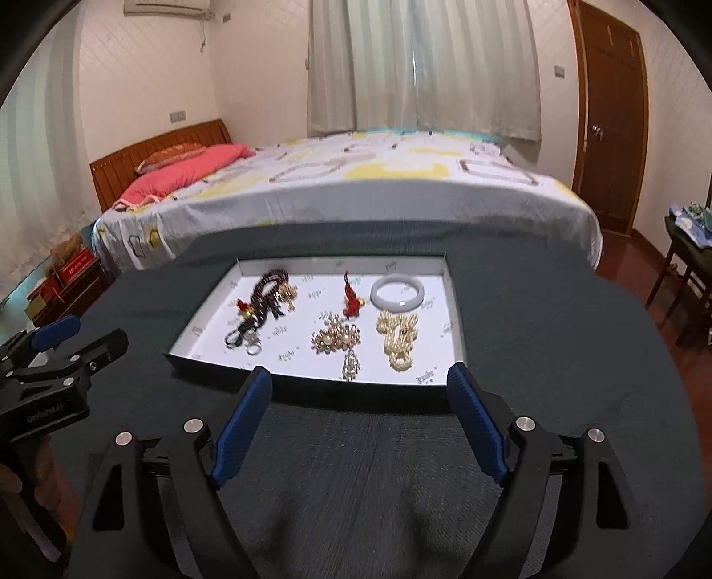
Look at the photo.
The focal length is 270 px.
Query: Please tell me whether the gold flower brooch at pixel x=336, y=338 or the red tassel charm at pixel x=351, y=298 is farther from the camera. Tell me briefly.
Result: The more distant is the red tassel charm.
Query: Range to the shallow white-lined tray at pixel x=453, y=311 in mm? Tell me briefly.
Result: Depth: 294 mm.
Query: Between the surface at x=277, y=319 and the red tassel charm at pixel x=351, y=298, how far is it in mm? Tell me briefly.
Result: 100 mm or so.
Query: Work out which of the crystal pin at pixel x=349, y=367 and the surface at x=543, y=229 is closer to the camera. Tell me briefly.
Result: I'd say the crystal pin at pixel x=349, y=367.
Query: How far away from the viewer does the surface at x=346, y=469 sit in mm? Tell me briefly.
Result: About 190 mm.
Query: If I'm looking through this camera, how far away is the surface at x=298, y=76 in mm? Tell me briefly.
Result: Around 1531 mm.
